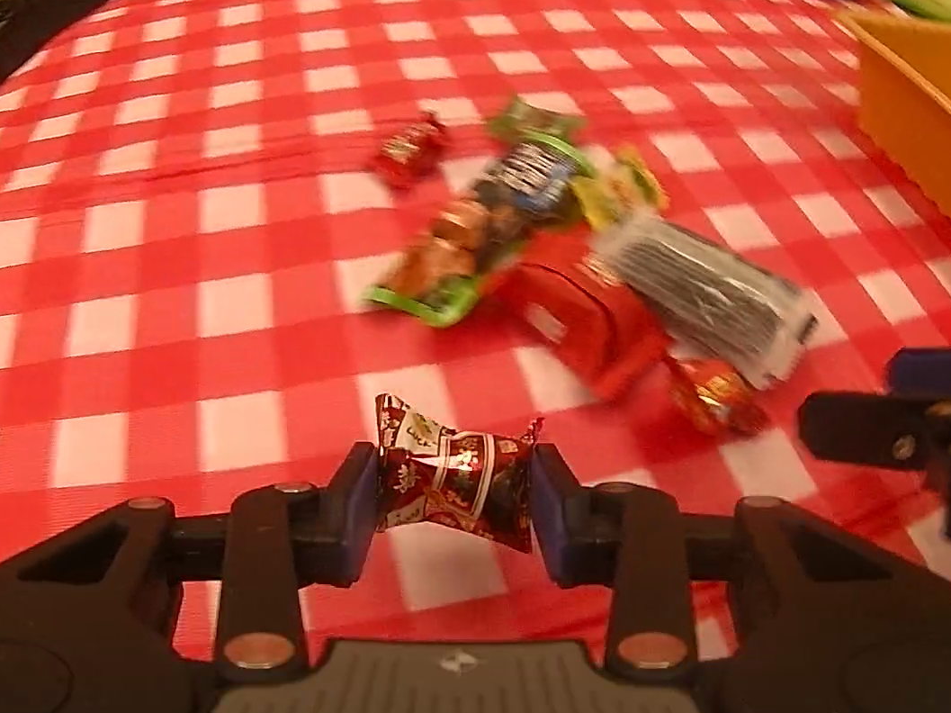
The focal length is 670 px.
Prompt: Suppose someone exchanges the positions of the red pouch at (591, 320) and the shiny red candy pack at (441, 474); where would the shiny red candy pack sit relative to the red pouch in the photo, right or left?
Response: Right

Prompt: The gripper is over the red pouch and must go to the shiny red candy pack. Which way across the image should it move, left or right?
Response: Left

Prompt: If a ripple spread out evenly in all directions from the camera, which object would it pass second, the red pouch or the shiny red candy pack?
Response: The red pouch

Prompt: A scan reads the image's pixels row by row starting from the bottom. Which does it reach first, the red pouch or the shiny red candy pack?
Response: The shiny red candy pack

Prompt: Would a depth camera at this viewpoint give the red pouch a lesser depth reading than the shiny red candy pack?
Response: No

